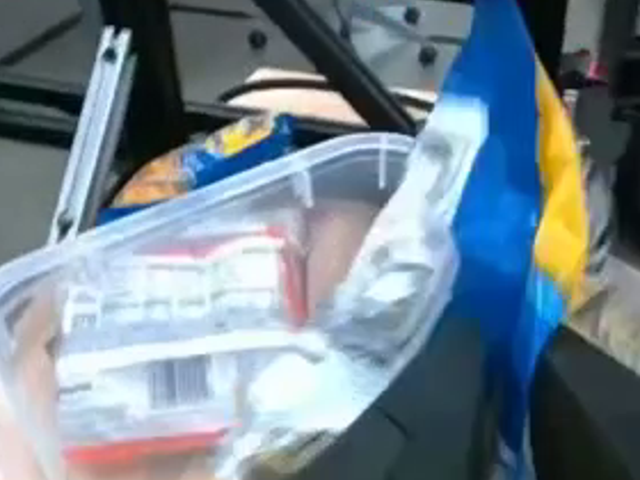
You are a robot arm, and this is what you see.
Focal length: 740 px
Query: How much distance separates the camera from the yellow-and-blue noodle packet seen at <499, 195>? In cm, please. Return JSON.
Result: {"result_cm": 10.0}
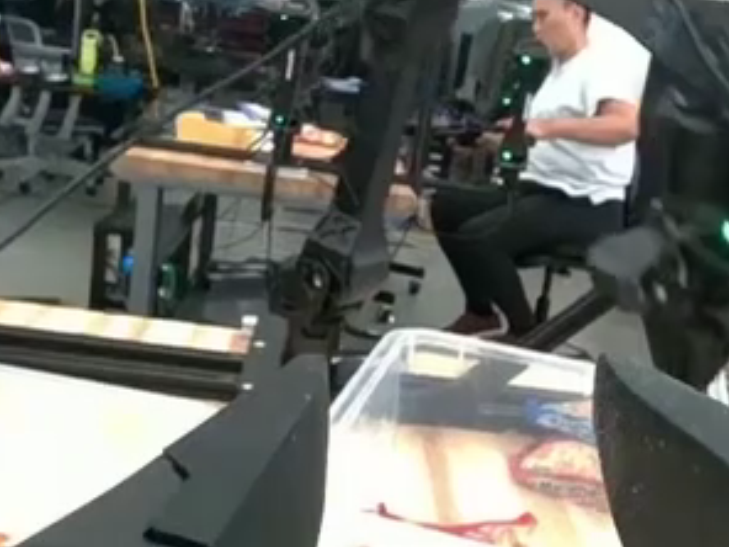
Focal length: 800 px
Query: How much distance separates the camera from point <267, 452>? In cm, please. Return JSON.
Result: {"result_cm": 7.6}
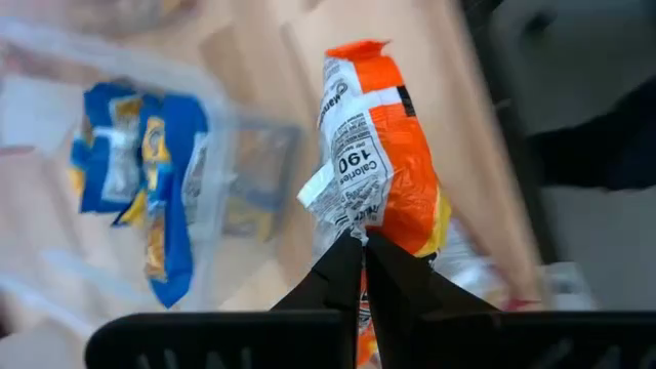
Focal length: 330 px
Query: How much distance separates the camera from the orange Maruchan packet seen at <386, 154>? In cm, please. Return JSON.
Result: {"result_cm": 10.6}
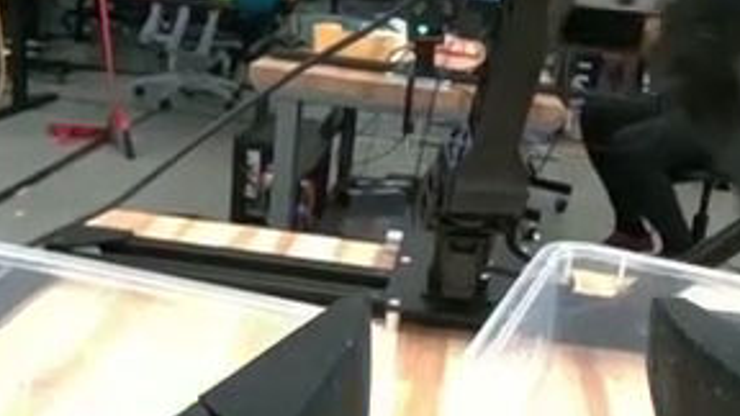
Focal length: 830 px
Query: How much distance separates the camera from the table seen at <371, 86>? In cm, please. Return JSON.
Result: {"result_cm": 209.8}
